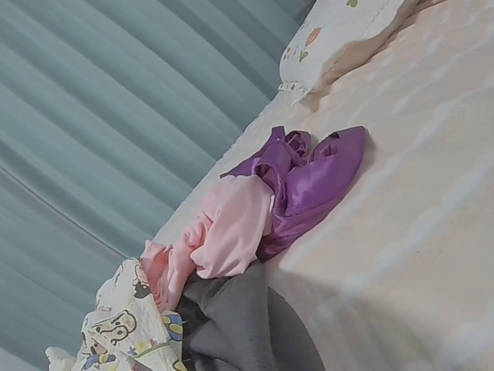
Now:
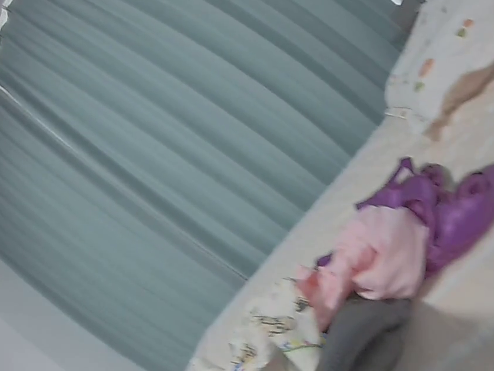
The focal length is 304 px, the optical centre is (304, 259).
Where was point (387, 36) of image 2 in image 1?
[291, 12]
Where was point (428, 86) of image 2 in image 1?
[311, 55]
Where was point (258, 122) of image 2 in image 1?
[148, 93]
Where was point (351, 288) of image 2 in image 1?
[191, 267]
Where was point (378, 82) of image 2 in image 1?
[275, 57]
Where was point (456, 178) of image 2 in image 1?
[317, 144]
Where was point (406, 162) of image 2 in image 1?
[278, 131]
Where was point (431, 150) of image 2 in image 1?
[307, 120]
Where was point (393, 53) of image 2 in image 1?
[294, 28]
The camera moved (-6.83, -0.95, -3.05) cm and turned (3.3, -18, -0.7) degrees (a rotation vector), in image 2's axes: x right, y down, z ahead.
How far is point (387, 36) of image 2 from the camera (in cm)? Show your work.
In image 1: (291, 12)
Lens distortion: too large to triangulate
Estimated depth ≈ 122.2 cm
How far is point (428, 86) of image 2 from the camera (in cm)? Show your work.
In image 1: (311, 55)
Lens distortion: too large to triangulate
Estimated depth ≈ 52.7 cm
